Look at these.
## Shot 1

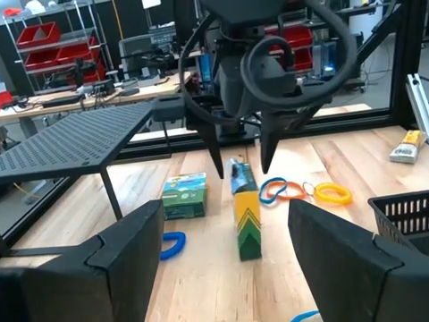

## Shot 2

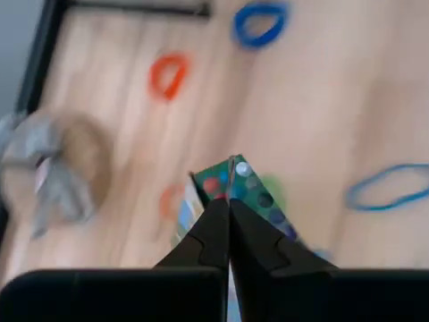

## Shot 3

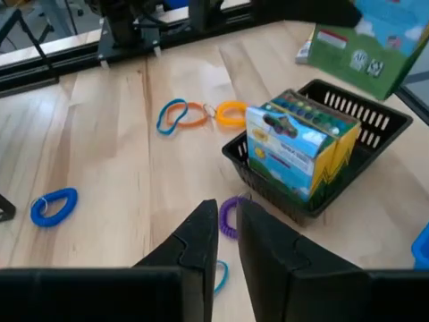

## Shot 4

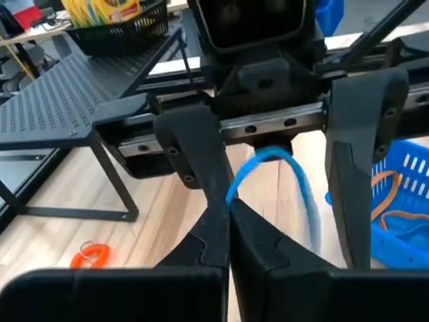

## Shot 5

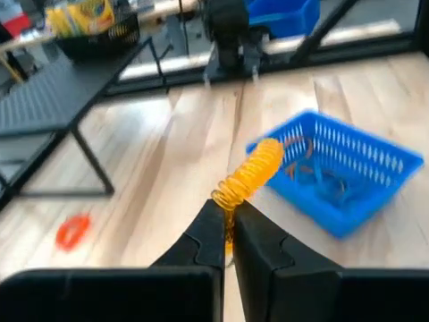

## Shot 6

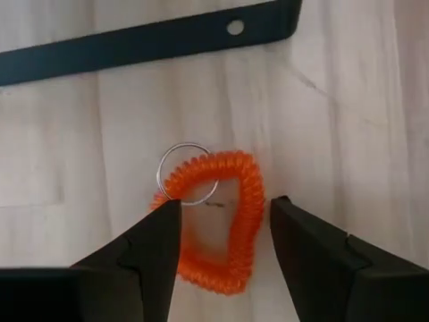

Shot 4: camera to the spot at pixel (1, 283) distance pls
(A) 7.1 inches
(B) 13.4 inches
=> B
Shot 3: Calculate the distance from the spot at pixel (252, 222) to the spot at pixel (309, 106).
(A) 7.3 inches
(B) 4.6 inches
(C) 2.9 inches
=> A
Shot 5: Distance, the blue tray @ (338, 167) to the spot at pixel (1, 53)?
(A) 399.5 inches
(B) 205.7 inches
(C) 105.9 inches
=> C
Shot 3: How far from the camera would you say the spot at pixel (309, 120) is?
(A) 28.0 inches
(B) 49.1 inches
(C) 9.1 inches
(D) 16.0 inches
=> C
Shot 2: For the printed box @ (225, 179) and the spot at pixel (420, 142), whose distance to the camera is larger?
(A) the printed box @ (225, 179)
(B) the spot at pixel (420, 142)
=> B
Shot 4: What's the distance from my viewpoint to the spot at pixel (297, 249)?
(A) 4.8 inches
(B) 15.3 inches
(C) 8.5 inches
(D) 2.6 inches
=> D
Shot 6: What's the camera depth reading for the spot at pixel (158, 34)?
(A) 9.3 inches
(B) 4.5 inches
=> B
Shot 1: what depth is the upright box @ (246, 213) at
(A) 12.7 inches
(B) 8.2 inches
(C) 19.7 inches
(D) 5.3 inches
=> A
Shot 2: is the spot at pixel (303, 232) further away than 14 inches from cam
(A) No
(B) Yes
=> A
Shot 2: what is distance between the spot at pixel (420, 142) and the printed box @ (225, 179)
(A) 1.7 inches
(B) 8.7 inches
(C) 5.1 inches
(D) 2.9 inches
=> B
